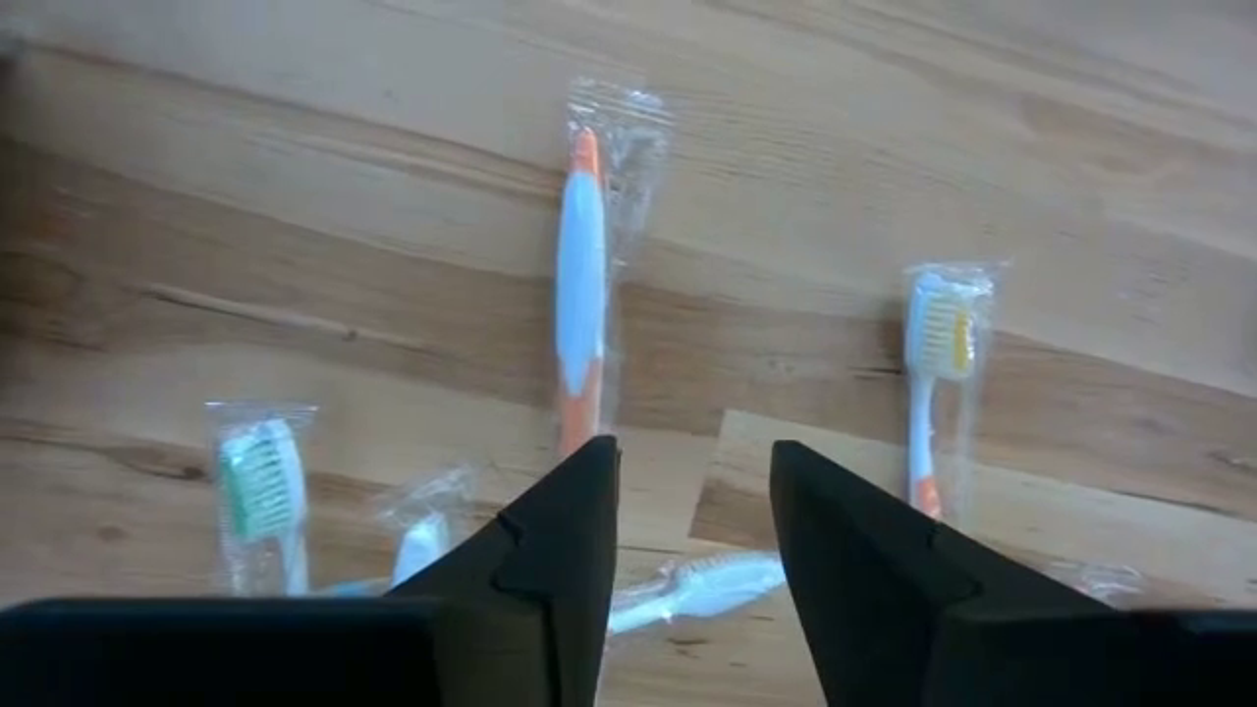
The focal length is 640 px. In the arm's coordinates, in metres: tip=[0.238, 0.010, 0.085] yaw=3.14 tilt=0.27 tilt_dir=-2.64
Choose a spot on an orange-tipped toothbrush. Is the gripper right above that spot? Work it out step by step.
Orange-tipped toothbrush: at (582, 226)
Spot straight below the gripper: (601, 364)
Gap right in the image ≈ -0.005 m
Gap up in the image ≈ 0.040 m
Image right, in the arm's axes = (cos(yaw), sin(yaw)) = (cos(3.14), sin(3.14)) = (-1.000, 0.002)
Image up, in the arm's axes = (-sin(yaw), cos(yaw)) = (-0.002, -1.000)
Move = gap right × image right + gap up × image up = -0.005 × (-1.000, 0.002) + 0.040 × (-0.002, -1.000) = (0.005, -0.040) m
Target = tip + move = (0.238, 0.010) + (0.005, -0.040) = (0.243, -0.030) m
Length of the move = √(0.005² + (-0.040)²) = 0.040 m
Lined up (within 0.02 m)? 0.040 ≥ 0.02, so no
